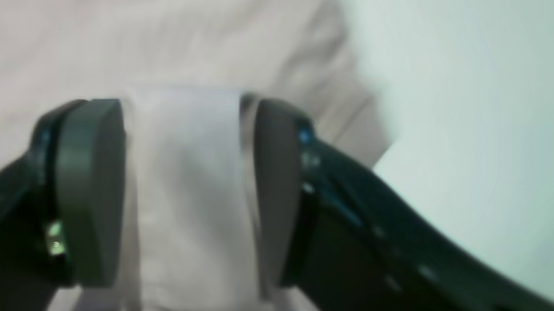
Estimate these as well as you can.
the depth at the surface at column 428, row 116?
9.4 inches.

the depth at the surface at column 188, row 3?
8.8 inches.

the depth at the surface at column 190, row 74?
8.5 inches.

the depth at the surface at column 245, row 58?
8.8 inches.

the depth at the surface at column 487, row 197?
9.2 inches.

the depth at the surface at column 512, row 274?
8.9 inches.

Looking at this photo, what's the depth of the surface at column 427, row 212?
8.8 inches.

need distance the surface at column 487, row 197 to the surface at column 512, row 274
1.5 inches.

